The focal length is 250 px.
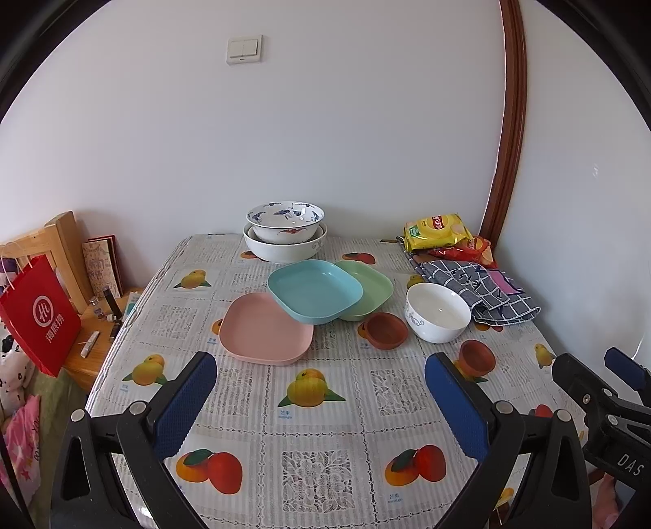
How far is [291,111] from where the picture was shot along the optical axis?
20.28 inches

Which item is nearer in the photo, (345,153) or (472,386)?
(472,386)

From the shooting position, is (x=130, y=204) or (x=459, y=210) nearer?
(x=130, y=204)

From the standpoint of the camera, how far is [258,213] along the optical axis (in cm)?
59.1

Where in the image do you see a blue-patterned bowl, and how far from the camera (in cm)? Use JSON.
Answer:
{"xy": [285, 220], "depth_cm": 63.2}

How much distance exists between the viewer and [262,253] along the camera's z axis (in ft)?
1.693

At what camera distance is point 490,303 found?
1.478 feet

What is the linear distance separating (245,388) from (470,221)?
822mm

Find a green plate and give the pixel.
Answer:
(366,287)

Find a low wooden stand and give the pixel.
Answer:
(100, 338)

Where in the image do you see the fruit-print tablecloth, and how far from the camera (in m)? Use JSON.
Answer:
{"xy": [309, 464], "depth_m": 0.231}

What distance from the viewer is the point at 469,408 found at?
67 mm

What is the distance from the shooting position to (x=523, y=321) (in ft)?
1.395

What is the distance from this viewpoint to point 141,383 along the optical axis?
0.277m

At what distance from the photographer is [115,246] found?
632 millimetres

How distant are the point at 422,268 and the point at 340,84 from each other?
1.655 feet

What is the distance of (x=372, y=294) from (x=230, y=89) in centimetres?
60.5

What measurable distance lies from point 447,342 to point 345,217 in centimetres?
44.1

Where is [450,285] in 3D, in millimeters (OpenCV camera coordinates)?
(257, 3, 453)

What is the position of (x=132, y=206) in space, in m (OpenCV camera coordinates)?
(-0.581, -0.237, 0.584)

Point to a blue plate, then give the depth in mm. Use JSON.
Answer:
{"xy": [314, 290], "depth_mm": 438}

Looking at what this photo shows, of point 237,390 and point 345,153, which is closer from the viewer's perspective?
point 237,390

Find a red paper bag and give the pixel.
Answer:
(39, 313)
